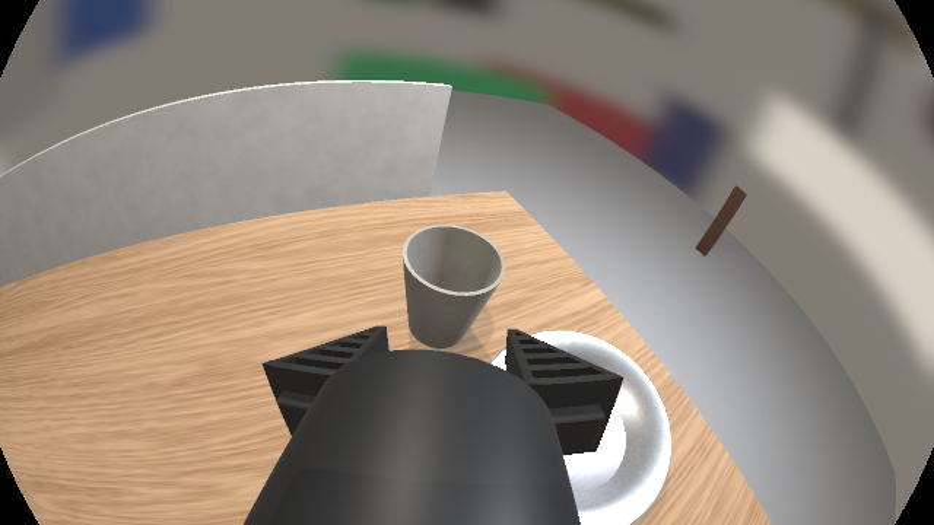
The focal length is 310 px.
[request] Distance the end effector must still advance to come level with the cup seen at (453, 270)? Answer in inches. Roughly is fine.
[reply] About 6in
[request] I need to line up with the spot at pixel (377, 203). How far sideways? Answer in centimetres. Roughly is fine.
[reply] Left 12cm
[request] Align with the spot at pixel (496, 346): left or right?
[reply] Right
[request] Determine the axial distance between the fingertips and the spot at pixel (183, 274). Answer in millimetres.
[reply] About 116mm
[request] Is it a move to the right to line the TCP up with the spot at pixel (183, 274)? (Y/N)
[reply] N
